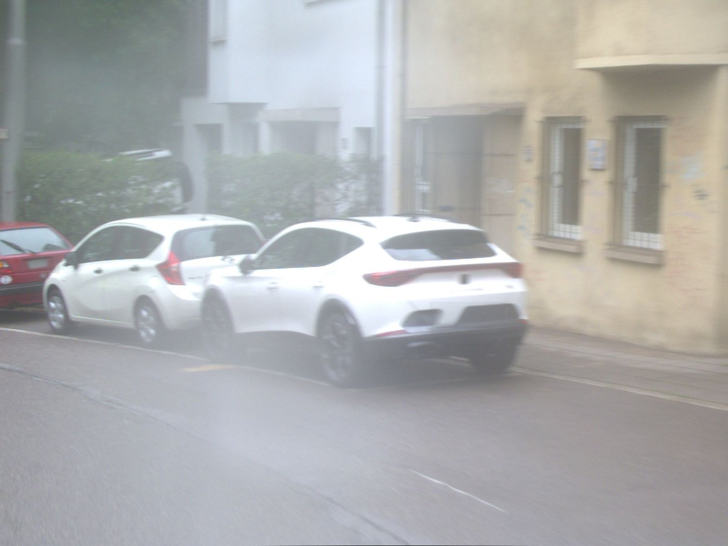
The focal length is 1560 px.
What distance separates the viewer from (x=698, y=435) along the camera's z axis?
1089 centimetres

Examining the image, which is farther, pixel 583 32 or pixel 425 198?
pixel 425 198

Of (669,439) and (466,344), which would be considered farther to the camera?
(466,344)

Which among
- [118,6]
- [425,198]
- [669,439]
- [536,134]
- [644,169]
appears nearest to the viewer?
[669,439]

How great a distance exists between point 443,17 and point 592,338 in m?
5.80

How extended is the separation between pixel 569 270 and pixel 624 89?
227cm

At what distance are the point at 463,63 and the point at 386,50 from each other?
254cm

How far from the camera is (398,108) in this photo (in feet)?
72.7

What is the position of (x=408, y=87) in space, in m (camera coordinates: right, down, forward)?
(0.63, -2.59, 21.89)

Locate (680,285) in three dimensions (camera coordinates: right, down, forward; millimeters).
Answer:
(3139, 120, 15410)

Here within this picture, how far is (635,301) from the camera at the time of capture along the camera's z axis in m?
16.2

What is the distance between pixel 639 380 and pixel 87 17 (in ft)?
76.4

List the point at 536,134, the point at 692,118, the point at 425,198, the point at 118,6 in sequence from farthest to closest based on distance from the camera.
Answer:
the point at 118,6 > the point at 425,198 > the point at 536,134 > the point at 692,118

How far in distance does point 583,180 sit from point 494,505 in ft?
32.6

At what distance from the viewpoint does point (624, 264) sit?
16.5 metres

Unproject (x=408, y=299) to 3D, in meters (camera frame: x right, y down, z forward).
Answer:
(0.39, 0.22, 13.52)

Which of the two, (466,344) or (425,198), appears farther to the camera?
(425,198)

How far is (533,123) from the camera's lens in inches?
725

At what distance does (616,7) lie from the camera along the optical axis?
15.5m

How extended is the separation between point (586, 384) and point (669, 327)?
2.15 metres

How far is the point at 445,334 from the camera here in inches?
532

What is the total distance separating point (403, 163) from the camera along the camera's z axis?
22.0 meters

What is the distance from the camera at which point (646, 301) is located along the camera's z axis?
16056mm
